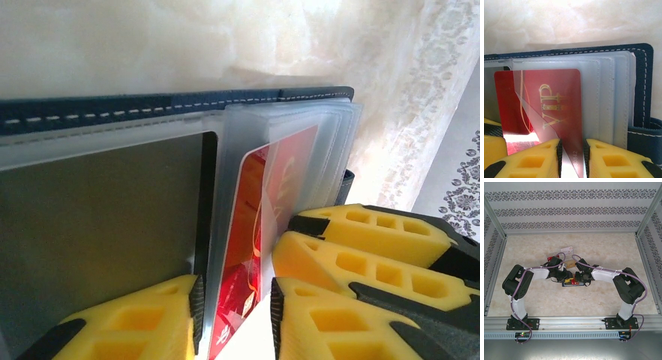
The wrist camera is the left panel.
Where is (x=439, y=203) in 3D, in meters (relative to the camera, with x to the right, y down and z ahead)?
(0.394, 0.041, 0.563)

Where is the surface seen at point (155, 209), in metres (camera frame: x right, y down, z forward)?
(-0.021, 0.007, 0.077)

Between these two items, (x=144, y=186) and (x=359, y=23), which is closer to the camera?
(x=144, y=186)

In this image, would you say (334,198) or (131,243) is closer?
(131,243)

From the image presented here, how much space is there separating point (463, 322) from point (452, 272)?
4.7cm

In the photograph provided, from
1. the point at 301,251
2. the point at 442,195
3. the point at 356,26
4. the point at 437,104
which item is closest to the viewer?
the point at 301,251

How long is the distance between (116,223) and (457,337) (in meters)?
0.091

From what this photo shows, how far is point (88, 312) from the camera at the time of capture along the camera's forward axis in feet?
0.219

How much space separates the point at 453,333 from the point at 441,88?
332 mm

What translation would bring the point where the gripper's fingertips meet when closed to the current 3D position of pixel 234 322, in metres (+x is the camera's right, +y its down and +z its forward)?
(-0.001, 0.023, 0.026)

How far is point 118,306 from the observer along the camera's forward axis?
0.228 feet

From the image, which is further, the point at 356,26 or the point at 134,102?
the point at 356,26

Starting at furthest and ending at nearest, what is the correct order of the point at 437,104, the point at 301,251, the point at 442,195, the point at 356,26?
the point at 442,195
the point at 437,104
the point at 356,26
the point at 301,251

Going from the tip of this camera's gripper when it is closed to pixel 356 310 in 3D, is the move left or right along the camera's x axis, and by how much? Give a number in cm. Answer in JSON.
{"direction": "right", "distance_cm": 2.7}

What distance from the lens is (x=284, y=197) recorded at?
11.2 centimetres

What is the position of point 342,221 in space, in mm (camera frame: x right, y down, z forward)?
(47, 17, 129)

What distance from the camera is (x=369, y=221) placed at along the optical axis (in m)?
0.131

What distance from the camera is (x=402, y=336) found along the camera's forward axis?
0.190 feet

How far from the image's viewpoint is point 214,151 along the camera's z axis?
0.083 m

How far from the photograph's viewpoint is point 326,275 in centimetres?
9.4

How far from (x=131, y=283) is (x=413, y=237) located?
10.8 centimetres

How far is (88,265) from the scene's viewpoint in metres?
0.068

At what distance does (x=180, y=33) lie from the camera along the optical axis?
0.068 m

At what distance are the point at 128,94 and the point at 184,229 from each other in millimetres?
42

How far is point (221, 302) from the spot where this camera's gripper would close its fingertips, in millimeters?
15

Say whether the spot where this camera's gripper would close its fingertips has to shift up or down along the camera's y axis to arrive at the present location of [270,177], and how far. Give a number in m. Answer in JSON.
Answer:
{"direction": "up", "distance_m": 0.036}

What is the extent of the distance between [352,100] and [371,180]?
0.377 ft
